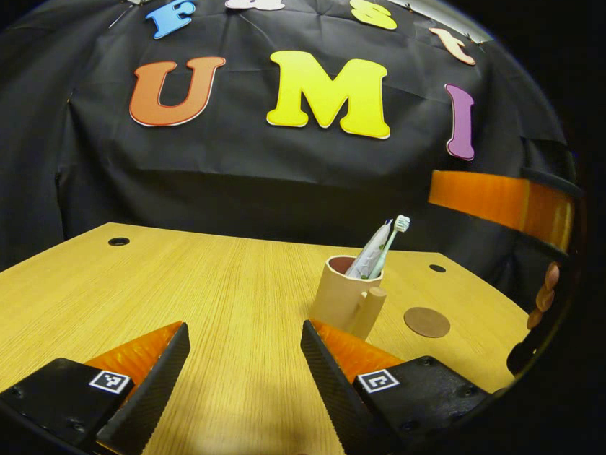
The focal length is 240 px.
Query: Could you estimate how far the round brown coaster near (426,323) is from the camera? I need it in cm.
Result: In camera coordinates, the round brown coaster near (426,323) has a depth of 29.8 cm.
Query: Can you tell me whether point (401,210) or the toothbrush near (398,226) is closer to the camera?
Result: In this photo, of point (401,210) and the toothbrush near (398,226), the one closer to the camera is the toothbrush near (398,226).
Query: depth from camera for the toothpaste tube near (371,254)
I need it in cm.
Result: Relative to the camera, the toothpaste tube near (371,254) sits at a depth of 26.0 cm.
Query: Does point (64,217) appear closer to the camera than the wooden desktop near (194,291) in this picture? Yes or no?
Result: No
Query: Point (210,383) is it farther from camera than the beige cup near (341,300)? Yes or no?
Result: No
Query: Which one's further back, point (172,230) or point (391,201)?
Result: Looking at point (172,230) and point (391,201), the one further back is point (391,201).
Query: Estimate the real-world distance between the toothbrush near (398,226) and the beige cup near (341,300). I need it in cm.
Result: Between the toothbrush near (398,226) and the beige cup near (341,300), the distance is 11.5 cm.
